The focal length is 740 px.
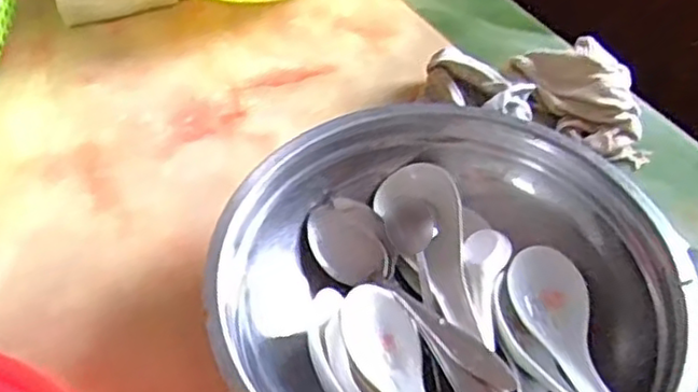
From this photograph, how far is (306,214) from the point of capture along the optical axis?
47.6 centimetres

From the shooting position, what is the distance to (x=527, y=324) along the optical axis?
42.8 cm

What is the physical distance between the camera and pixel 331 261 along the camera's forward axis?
1.493ft

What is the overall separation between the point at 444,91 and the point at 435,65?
0.073 feet

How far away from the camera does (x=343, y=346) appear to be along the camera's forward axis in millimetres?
404

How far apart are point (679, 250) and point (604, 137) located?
15.0cm

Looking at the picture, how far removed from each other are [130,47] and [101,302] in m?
0.255

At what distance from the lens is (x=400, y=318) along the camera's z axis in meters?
0.431

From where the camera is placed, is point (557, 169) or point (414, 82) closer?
point (557, 169)

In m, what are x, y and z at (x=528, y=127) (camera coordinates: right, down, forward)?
(0.116, -0.044, 0.474)

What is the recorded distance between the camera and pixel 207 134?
0.557 metres

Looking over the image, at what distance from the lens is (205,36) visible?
2.107ft

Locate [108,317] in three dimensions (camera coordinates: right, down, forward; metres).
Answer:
(-0.146, 0.074, 0.449)

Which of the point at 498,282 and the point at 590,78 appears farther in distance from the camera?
the point at 590,78

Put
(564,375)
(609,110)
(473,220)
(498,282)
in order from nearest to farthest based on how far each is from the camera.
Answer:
(564,375)
(498,282)
(473,220)
(609,110)

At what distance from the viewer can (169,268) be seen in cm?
47.1

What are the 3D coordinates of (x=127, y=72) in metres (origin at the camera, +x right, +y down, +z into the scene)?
(-0.179, -0.100, 0.602)

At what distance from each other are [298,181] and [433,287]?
0.105 meters

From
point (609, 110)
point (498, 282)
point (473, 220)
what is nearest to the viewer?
point (498, 282)

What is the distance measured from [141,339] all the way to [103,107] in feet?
0.704

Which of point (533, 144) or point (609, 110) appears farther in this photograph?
point (609, 110)

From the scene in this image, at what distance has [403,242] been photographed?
0.466 meters

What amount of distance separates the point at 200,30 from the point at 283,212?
263 millimetres
